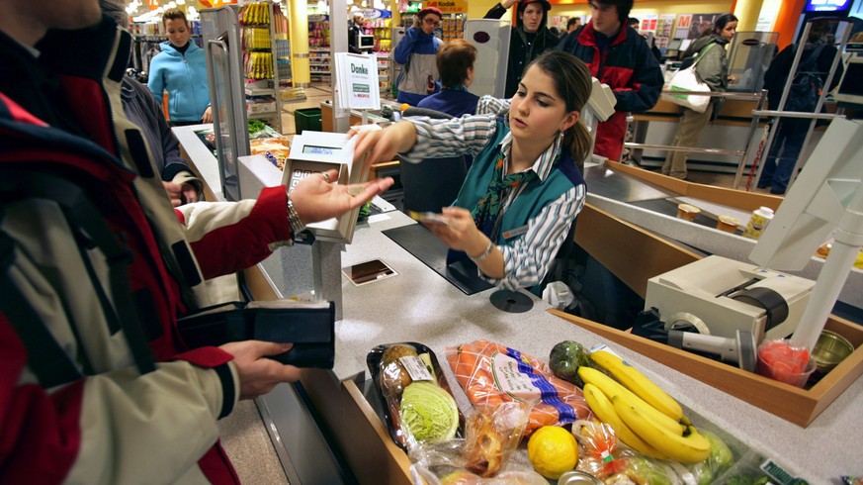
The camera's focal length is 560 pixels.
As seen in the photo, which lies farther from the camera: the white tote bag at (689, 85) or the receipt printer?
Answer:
the white tote bag
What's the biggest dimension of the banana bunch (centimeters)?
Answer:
21.5cm
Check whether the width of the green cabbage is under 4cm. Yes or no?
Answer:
no
